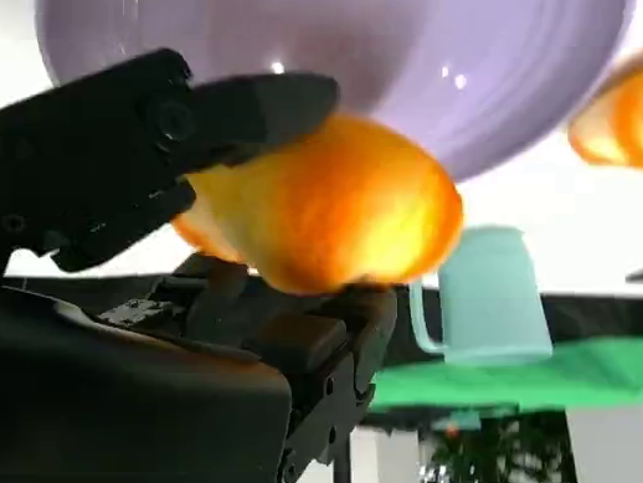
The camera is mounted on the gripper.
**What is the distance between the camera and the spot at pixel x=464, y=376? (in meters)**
About 0.785 meters.

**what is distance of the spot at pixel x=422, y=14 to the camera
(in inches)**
About 7.0 inches.

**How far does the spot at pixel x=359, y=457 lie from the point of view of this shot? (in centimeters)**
About 212.3 centimeters.

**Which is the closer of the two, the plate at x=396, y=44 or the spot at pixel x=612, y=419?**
The plate at x=396, y=44.

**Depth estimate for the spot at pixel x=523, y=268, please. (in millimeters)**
About 375 millimeters.

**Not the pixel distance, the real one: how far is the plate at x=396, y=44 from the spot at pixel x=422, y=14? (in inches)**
About 0.6 inches.

